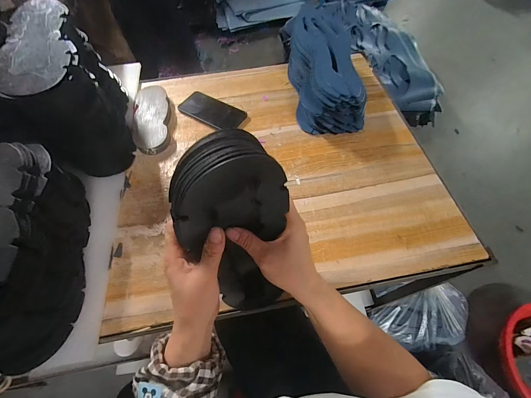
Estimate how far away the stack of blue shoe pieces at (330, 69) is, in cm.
58.2
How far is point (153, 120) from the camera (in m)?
0.578
